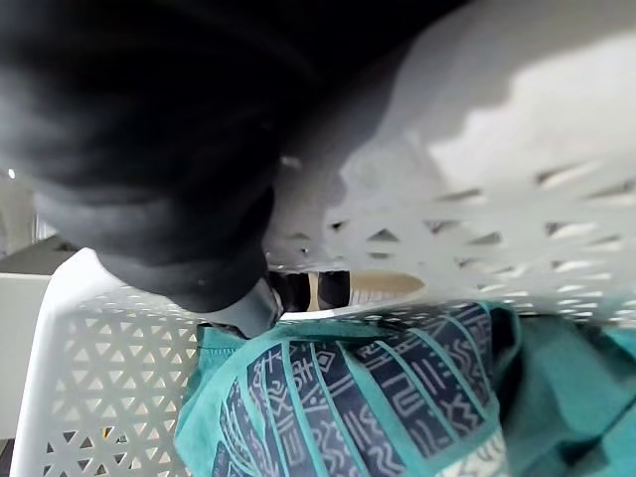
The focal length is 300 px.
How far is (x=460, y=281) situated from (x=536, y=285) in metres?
0.03

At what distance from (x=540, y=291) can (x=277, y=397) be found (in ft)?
0.36

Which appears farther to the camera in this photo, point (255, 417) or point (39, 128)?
point (255, 417)

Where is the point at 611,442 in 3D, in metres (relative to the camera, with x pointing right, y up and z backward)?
(0.156, -0.099, -0.150)

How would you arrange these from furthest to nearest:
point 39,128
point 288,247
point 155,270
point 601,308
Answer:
1. point 601,308
2. point 288,247
3. point 155,270
4. point 39,128

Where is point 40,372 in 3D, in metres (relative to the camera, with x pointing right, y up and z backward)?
(-0.137, -0.061, -0.151)

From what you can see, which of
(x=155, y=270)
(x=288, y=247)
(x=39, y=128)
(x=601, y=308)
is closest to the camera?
(x=39, y=128)

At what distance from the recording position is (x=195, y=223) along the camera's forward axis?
0.06 m

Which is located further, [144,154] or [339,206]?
[339,206]

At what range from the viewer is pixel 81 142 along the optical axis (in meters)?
0.04

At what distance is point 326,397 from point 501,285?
0.251ft

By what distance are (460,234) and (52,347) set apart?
19.7 cm

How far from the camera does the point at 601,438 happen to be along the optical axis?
0.15 metres

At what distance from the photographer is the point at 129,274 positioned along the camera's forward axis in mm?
70

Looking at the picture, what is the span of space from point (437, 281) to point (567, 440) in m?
0.14

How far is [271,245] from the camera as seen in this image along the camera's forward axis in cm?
9.7

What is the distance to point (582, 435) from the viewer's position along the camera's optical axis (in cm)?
15.6

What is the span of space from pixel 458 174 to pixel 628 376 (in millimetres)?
199

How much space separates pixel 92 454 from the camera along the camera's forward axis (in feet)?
0.54

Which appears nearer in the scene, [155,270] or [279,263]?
[155,270]

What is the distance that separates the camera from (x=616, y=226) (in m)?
0.06

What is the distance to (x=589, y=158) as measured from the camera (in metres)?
0.05

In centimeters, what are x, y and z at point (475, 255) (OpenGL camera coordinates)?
(4.8, -0.1, -8.7)
